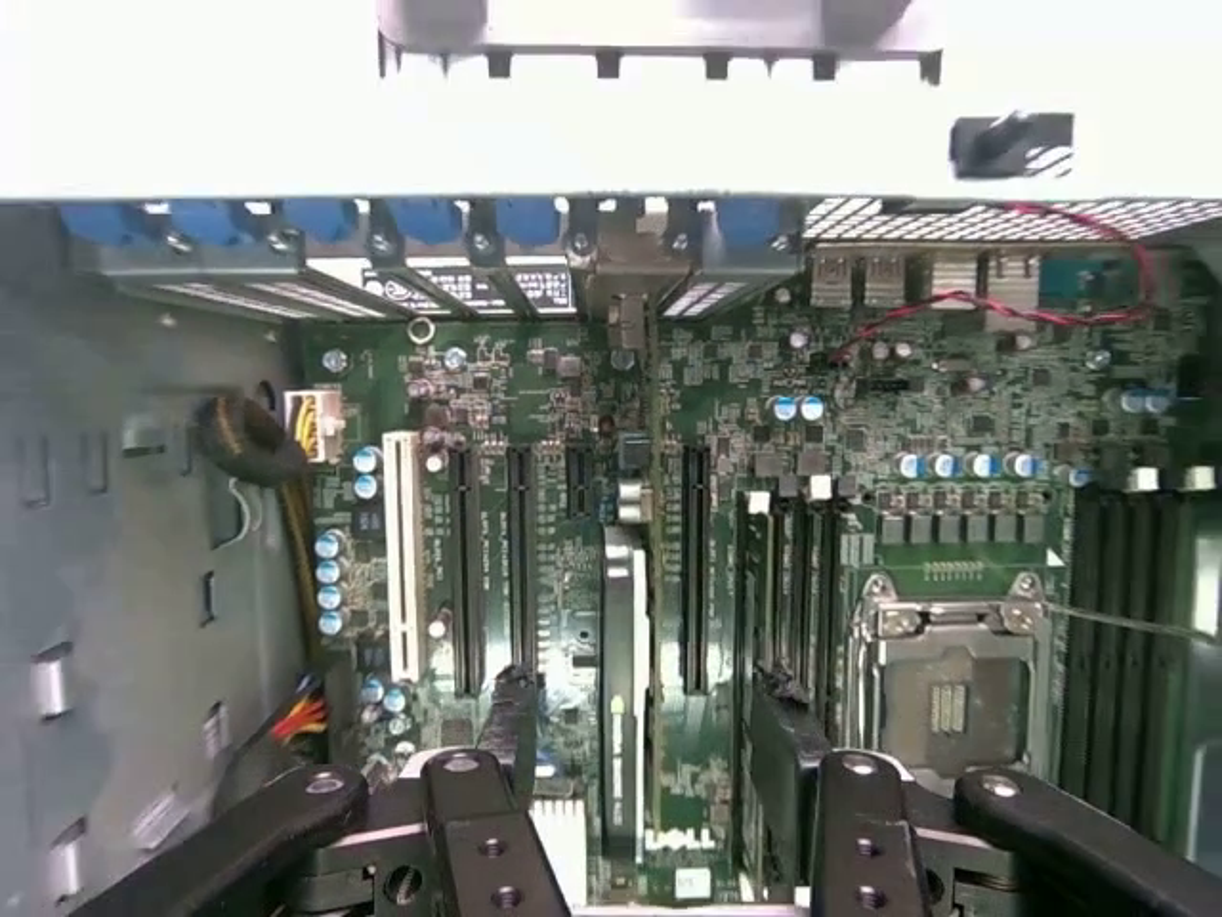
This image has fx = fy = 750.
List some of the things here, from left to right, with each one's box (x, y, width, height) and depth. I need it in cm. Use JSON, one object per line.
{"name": "green motherboard", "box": [302, 279, 903, 625], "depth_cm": 26.8}
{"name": "blue capacitor", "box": [313, 529, 33, 31], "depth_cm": 26.0}
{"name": "blue capacitor", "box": [315, 560, 29, 25], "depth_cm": 26.1}
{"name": "blue capacitor", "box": [317, 609, 27, 27], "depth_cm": 26.2}
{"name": "blue capacitor", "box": [317, 585, 27, 26], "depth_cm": 26.1}
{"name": "blue capacitor", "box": [351, 445, 29, 29], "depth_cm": 25.8}
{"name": "blue capacitor", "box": [353, 474, 25, 27], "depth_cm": 25.9}
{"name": "blue capacitor", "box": [361, 676, 25, 29], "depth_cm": 26.6}
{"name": "white PCI slot", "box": [382, 432, 44, 250], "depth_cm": 25.2}
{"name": "blue capacitor", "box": [382, 686, 25, 28], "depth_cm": 26.6}
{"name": "black PCIe slot", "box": [449, 449, 36, 246], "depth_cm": 26.8}
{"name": "black PCIe slot", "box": [506, 447, 32, 224], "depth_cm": 26.7}
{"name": "black RAM slot", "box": [565, 445, 29, 75], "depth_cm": 26.4}
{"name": "black PCIe slot", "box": [680, 447, 30, 246], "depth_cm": 26.0}
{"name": "blue capacitor", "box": [773, 395, 25, 27], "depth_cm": 25.8}
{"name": "blue capacitor", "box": [800, 395, 25, 27], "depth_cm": 25.8}
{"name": "red wire", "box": [831, 203, 326, 160], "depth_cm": 24.2}
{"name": "blue capacitor", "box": [895, 453, 31, 27], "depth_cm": 26.4}
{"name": "blue capacitor", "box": [928, 453, 32, 27], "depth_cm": 26.4}
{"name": "black PCIe slot", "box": [1085, 497, 43, 315], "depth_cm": 28.1}

